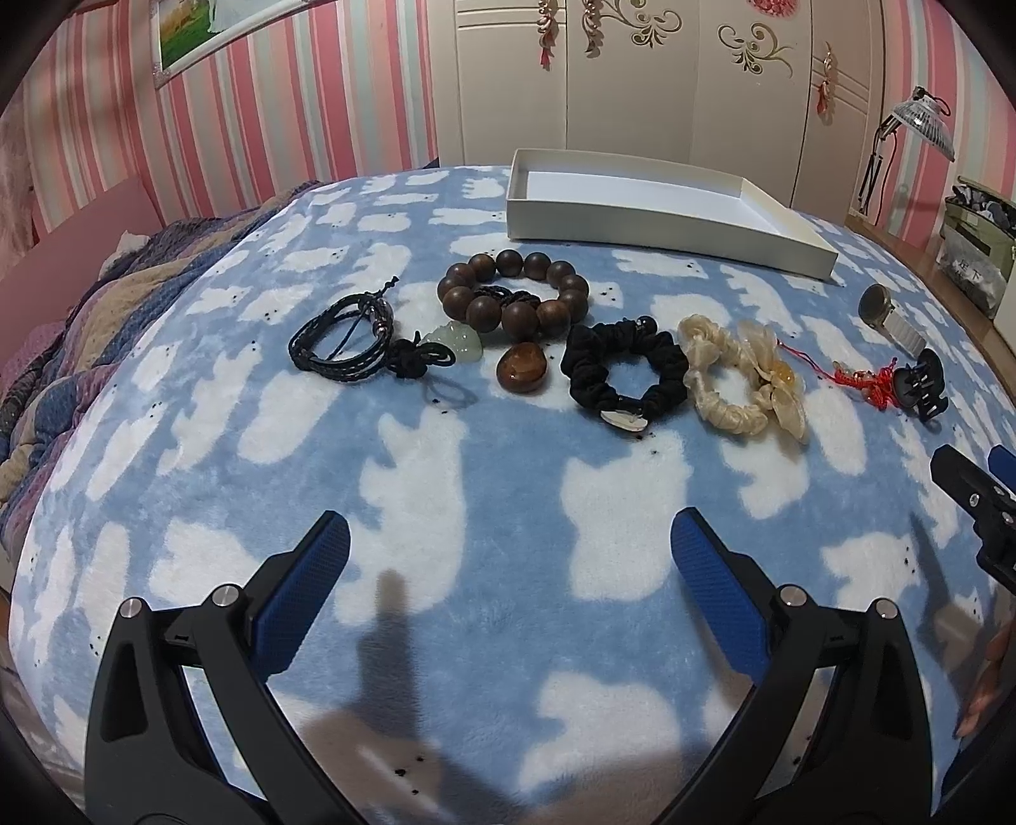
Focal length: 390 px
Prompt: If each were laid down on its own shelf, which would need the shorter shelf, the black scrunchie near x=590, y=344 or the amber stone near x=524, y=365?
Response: the amber stone

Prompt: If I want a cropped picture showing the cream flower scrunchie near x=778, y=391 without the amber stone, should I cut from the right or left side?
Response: left

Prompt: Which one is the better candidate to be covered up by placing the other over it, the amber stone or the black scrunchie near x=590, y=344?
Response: the amber stone

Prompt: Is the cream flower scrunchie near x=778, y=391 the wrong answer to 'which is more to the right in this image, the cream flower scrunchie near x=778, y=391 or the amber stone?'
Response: no

